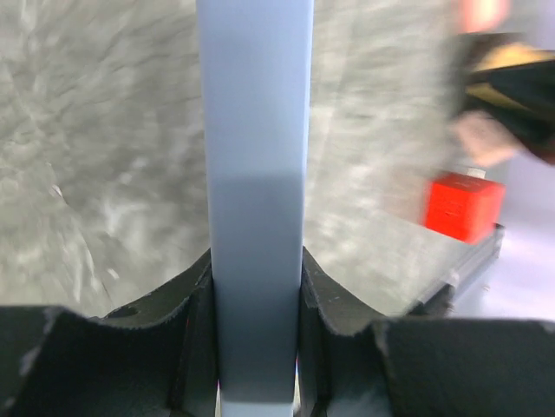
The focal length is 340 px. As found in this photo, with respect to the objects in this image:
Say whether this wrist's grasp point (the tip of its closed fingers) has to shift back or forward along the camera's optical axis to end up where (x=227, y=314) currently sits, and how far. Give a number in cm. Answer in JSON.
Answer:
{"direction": "back", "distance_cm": 4.8}

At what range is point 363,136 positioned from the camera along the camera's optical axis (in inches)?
11.67

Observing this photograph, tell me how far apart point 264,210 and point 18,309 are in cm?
6.1

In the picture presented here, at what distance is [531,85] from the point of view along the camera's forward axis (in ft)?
0.864

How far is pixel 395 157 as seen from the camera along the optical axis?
13.33 inches

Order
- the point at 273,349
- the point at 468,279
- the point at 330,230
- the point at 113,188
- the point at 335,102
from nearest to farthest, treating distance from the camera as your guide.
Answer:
the point at 273,349 → the point at 113,188 → the point at 335,102 → the point at 330,230 → the point at 468,279

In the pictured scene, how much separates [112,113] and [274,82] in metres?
0.122

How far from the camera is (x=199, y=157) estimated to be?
0.205 m

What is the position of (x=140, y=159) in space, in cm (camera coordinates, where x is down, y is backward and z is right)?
(-2.8, -18.3, -7.3)

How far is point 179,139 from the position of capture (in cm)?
19.3

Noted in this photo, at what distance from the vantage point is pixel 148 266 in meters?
0.206

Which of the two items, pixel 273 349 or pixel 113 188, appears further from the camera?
pixel 113 188

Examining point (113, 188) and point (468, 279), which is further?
point (468, 279)

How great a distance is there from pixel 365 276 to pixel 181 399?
32.8 cm

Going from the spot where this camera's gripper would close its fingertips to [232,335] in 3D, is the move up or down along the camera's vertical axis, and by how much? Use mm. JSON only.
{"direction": "down", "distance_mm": 21}

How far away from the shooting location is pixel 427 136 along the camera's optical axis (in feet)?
1.192

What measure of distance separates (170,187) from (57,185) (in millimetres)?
57

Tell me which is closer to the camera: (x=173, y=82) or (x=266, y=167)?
(x=266, y=167)

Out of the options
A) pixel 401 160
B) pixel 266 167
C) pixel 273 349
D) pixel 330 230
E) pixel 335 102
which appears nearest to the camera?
pixel 266 167

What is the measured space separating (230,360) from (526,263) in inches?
27.74

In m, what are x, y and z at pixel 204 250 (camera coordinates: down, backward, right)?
(0.027, -0.228, -0.048)

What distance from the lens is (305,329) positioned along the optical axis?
85 mm

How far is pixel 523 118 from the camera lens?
0.287m

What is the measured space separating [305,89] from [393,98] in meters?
0.258

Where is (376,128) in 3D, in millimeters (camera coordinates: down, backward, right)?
(-74, -304, 90)

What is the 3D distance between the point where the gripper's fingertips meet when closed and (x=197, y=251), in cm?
8.9

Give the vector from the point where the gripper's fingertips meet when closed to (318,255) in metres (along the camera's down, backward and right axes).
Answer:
(0.023, -0.160, 0.045)
